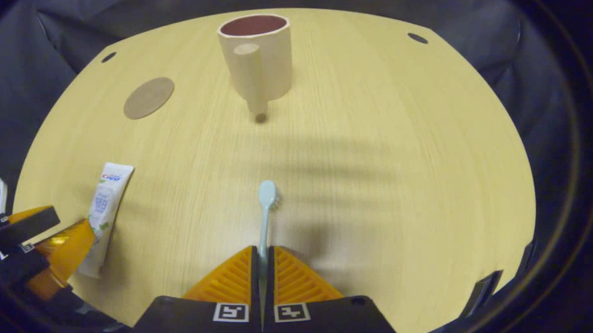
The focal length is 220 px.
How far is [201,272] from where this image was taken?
157mm

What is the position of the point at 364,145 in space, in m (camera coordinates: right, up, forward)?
(0.075, 0.025, 0.220)

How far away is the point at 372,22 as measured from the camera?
1.252 feet

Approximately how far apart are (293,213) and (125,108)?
0.316m

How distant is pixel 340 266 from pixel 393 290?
6.7 cm

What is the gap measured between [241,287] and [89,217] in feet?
0.735

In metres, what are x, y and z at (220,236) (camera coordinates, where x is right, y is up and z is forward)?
(-0.068, -0.074, 0.175)

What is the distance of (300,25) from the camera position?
354 millimetres

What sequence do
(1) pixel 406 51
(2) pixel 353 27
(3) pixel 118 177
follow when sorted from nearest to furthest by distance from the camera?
(3) pixel 118 177
(1) pixel 406 51
(2) pixel 353 27

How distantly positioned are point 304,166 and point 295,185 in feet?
0.079

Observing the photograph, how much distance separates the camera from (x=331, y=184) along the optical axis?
200 millimetres

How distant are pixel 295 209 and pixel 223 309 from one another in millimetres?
131

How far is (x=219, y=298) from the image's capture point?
0.249 ft

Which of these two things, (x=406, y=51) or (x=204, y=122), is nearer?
(x=204, y=122)

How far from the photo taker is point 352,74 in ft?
0.898

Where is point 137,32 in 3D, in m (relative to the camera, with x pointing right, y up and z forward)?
(-0.493, 0.506, 0.394)

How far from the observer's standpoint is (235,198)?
19.1 cm

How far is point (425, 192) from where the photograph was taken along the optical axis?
197 mm

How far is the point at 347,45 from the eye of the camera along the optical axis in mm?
315

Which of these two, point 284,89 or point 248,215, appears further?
point 284,89

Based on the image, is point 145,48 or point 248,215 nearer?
point 248,215

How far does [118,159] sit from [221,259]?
203 mm

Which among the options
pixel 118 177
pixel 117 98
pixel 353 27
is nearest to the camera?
pixel 118 177
